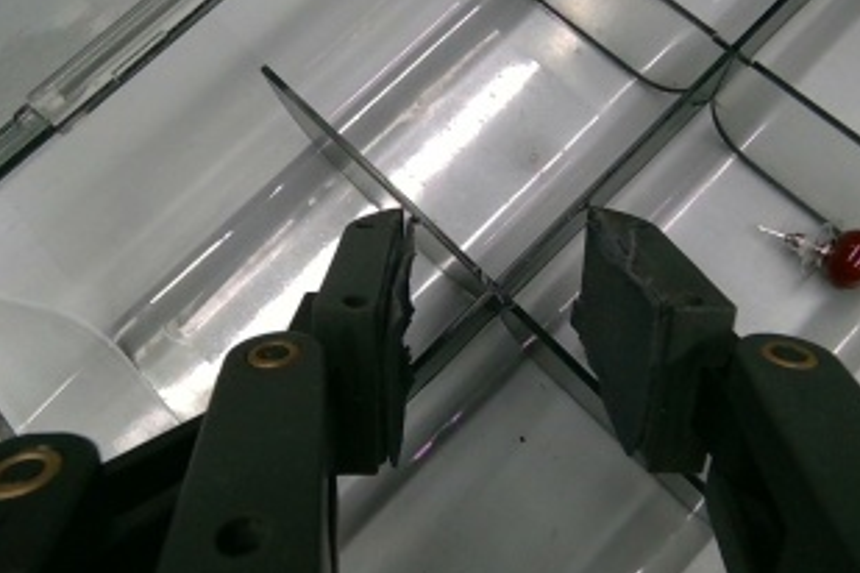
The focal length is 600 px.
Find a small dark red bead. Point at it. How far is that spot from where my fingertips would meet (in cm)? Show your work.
Where the fingertips would meet: pixel (508, 290), depth ≈ 11.2 cm
Small dark red bead: pixel (853, 262), depth ≈ 10.6 cm
Forward = object depth − fingertip depth = 10.6 − 11.2 = -0.6 cm
Right of the fingertips ≈ 6.1 cm
Down from the fingertips ≈ -0.5 cm
Total distance = √(forward² + right² + down²) = √((-0.6)² + 6.1² + (-0.5)²) = 6.1 cm
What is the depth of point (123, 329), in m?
0.124
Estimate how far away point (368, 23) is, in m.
0.140
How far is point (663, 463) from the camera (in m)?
0.062
